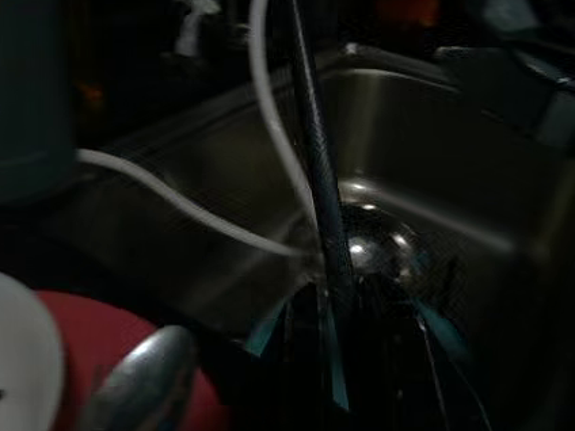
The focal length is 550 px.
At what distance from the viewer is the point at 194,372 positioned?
9.14 inches

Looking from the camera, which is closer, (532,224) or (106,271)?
(106,271)

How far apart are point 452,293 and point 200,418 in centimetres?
41.5

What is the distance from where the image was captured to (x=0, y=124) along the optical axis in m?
0.330

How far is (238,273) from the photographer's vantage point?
0.573 meters

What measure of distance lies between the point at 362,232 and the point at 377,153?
0.143m

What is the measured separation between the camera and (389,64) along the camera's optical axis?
2.239ft

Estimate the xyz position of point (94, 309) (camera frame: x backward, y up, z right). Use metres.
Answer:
(-0.261, -0.044, -0.091)

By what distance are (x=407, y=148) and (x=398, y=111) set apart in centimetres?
4.7

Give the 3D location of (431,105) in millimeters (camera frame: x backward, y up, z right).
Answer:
(-649, 133, 174)

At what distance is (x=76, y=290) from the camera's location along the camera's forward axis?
11.84 inches

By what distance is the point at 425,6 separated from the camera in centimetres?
72.0

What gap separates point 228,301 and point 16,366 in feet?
1.155

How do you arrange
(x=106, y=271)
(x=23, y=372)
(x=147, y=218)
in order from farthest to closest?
(x=147, y=218), (x=106, y=271), (x=23, y=372)

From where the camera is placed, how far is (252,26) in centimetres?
41.6

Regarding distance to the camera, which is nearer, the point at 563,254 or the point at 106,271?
the point at 106,271

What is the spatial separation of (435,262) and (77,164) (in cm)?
40.3

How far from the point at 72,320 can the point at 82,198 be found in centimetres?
17.5

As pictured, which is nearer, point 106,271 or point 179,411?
point 179,411

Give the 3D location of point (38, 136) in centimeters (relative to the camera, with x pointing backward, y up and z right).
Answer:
(-35.2, 5.1, -15.9)

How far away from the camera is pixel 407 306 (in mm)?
88

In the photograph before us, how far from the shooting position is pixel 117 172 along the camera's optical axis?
0.431 m

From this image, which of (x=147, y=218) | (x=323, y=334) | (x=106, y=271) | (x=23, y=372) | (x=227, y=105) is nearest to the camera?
(x=323, y=334)
